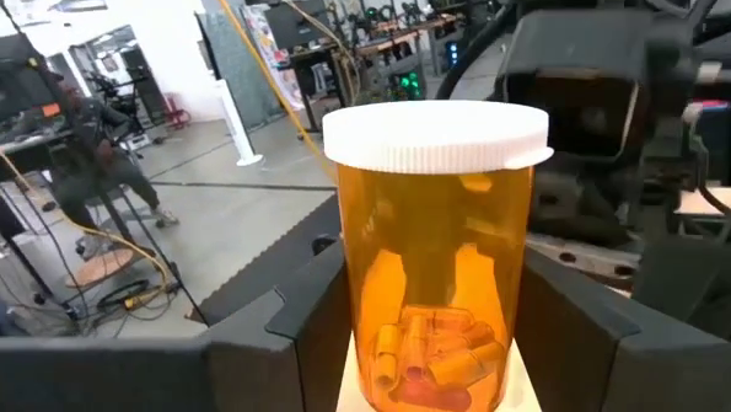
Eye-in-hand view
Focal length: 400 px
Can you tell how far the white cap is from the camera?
67 millimetres.
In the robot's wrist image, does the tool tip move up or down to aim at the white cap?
Up.
